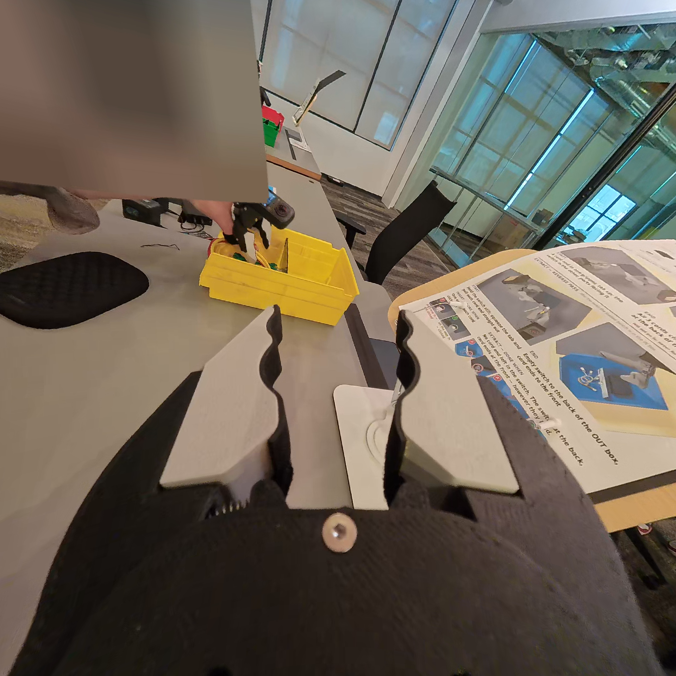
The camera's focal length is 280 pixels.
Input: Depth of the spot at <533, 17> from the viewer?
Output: 3.07 meters.
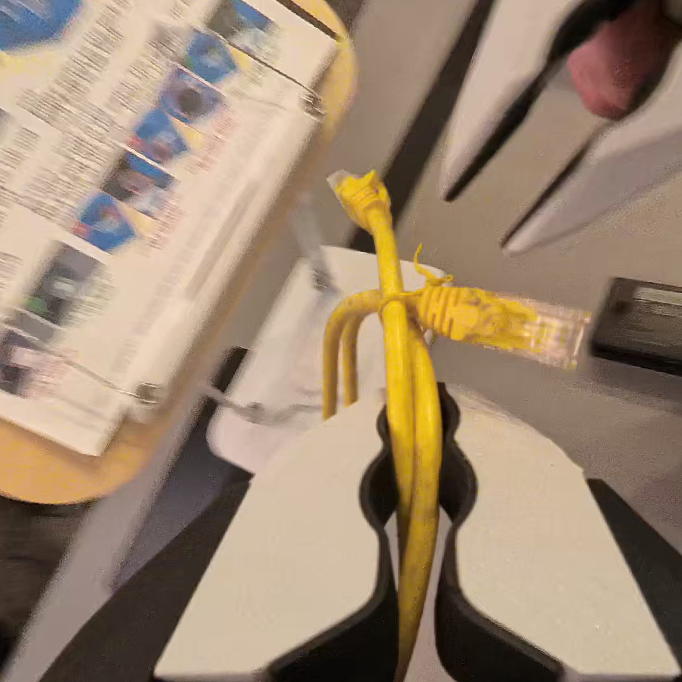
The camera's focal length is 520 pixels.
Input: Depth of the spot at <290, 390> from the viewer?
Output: 0.47 meters.
